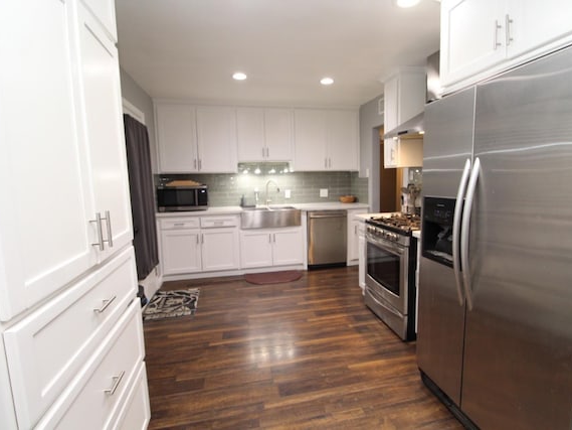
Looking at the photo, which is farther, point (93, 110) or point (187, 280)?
point (187, 280)

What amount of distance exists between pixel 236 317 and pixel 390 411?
1.63m

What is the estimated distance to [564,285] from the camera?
1001mm

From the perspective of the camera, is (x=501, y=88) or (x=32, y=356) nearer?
(x=32, y=356)

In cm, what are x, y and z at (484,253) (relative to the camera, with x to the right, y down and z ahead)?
(90, 17, 129)

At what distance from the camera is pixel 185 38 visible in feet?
7.60

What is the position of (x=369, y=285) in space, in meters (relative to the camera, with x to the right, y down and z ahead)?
(0.84, 0.70, 2.89)

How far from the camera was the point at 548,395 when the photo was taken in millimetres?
1070

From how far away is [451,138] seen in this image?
57.3 inches

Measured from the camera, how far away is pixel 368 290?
2.92 meters

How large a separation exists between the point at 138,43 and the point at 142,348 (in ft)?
7.46

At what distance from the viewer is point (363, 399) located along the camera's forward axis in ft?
5.79

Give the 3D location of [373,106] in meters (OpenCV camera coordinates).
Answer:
(1.23, -1.53, 4.07)

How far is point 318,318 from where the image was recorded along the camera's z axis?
2796 mm

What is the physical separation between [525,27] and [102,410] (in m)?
2.25

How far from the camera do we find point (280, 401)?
5.83 ft

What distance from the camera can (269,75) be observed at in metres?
3.11

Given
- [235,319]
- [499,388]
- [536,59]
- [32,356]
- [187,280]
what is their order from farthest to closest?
[187,280] > [235,319] > [499,388] > [536,59] > [32,356]

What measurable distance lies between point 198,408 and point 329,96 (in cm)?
365

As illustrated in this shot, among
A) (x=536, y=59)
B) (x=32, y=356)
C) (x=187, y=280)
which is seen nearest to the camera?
(x=32, y=356)

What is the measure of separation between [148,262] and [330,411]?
7.52ft

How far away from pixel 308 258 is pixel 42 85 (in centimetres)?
375

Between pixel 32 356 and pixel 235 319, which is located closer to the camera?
pixel 32 356
